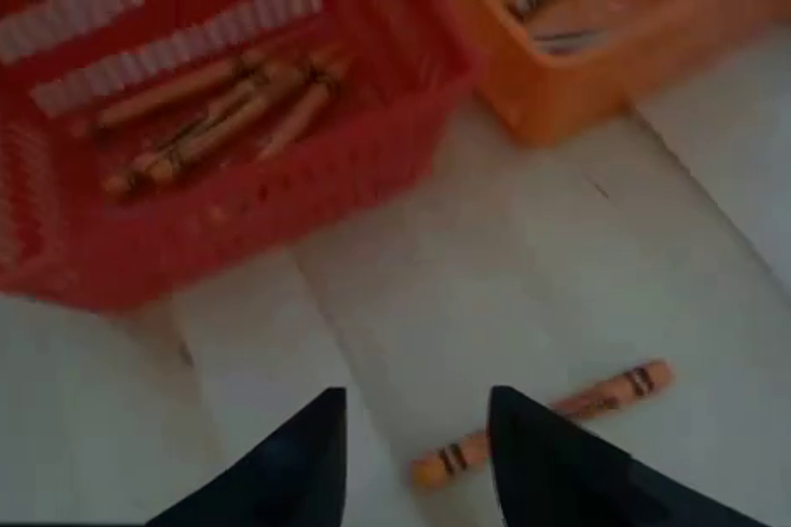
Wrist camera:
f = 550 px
Measuring sideways from the orange basket at (554, 92), which edge of the frame, right or left, could a ruler reach only in the longest distance? Left
Using clock directions with 12 straight ahead, is the orange basket at (554, 92) nearer 3 o'clock or 9 o'clock for someone in front of the camera facing it? 9 o'clock
Would the red basket at (16, 62) be cut away before the middle if you cropped the photo bit by bit from its left side? Yes
